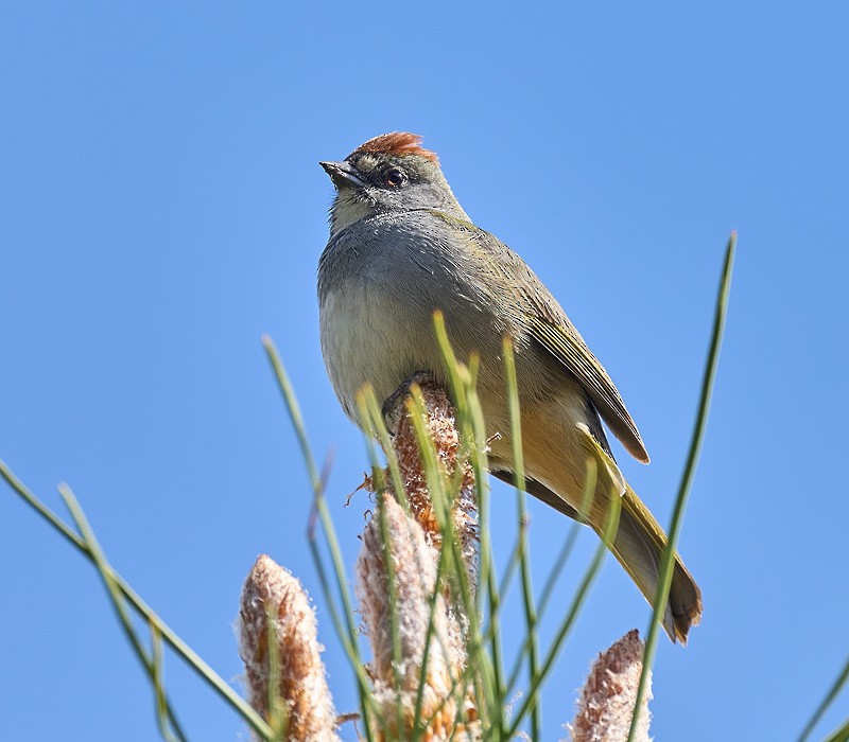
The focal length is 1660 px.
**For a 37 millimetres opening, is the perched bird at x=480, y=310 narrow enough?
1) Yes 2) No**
2) No

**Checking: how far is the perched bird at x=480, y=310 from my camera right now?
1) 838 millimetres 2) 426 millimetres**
2) 426 millimetres

